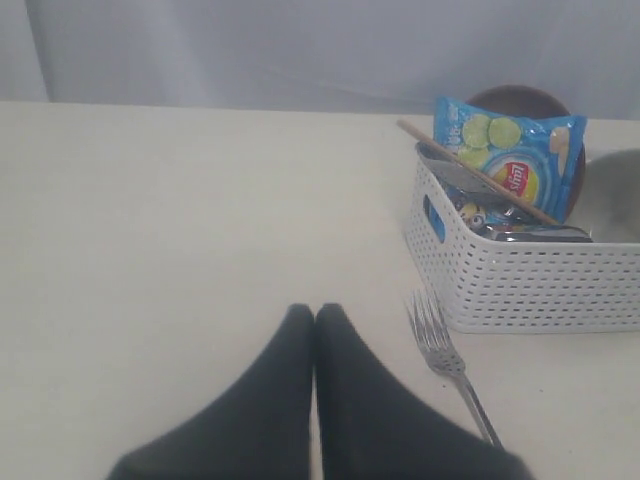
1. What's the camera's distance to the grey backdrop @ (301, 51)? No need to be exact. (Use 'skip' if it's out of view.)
0.67 metres
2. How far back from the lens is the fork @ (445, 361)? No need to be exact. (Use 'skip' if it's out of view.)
0.34 metres
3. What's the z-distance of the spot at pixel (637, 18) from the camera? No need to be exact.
0.70 metres
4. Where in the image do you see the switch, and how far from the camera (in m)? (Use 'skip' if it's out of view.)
skip
